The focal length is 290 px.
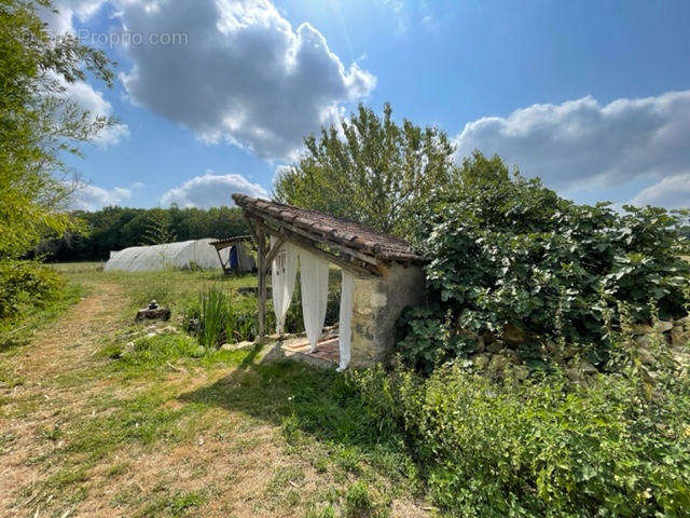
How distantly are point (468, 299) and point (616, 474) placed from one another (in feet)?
8.68

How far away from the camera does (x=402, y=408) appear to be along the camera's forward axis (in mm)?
3062

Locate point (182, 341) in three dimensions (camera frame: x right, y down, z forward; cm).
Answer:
(-331, 168, 586)

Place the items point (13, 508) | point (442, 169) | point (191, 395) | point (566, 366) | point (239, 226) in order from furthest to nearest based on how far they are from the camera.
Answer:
1. point (239, 226)
2. point (442, 169)
3. point (191, 395)
4. point (566, 366)
5. point (13, 508)

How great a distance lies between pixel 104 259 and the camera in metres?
32.8

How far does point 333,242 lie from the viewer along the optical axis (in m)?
4.57

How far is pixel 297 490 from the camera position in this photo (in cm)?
239

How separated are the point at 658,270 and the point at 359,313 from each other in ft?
11.9

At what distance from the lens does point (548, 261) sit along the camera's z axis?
12.3 ft

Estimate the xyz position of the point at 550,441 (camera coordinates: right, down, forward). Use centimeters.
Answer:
(131, 117, 183)

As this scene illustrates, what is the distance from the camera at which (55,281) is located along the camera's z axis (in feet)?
19.7

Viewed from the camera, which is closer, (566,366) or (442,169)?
(566,366)

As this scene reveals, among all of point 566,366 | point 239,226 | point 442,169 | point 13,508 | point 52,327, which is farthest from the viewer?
point 239,226

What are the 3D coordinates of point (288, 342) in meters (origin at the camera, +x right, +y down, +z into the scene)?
(-1.23, 1.82, 6.24)

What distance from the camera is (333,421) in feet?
10.8

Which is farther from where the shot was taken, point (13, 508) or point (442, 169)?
point (442, 169)

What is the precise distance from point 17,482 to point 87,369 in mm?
2717

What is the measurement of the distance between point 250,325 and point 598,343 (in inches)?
260

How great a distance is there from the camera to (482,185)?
5.46 m

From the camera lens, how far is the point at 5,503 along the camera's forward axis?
229 centimetres

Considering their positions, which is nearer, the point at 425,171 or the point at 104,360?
the point at 104,360

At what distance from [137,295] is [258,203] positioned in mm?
7692

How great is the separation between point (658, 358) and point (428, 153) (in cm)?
1033
